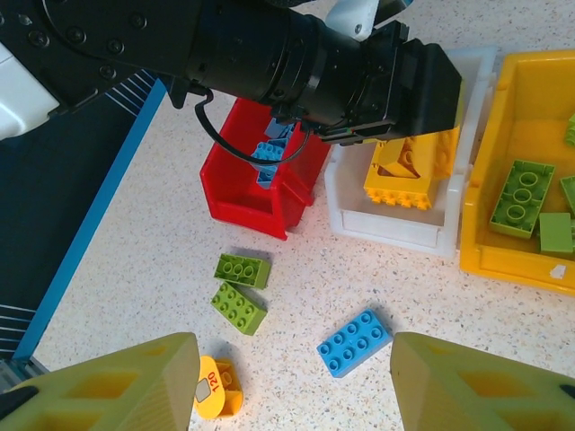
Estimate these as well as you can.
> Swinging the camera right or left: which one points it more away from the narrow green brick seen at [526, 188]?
left
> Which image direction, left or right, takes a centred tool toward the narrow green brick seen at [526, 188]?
right
